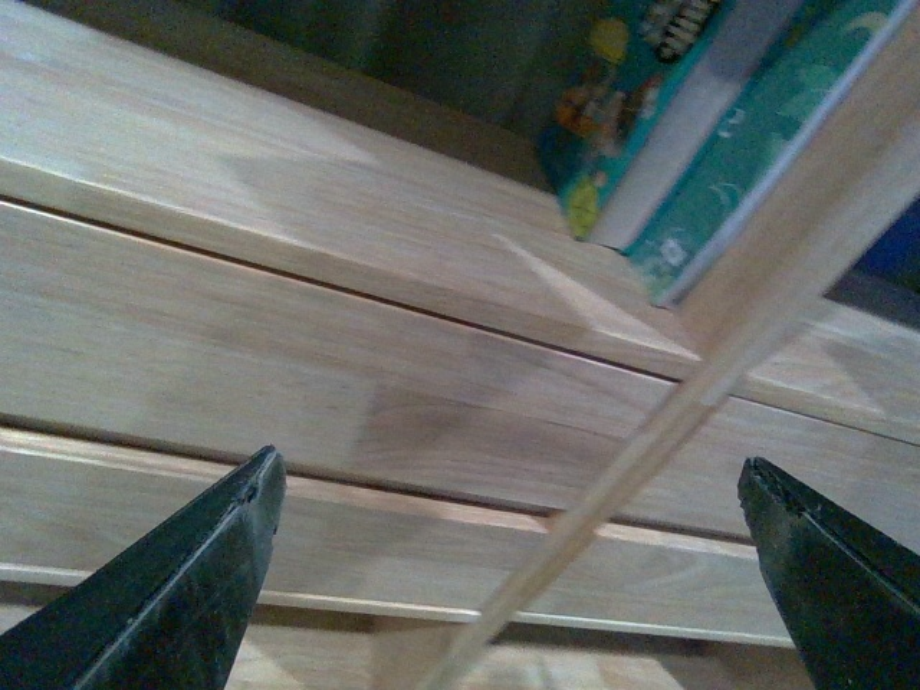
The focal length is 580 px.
**Question:** From the wrist camera, does the teal-covered book @ [812, 65] show up left or right of the gripper?
**Answer:** right

**Question:** Camera-to-teal-covered book @ [812, 65] range? Use mm. No need to be exact. Number only.
**Answer:** 288

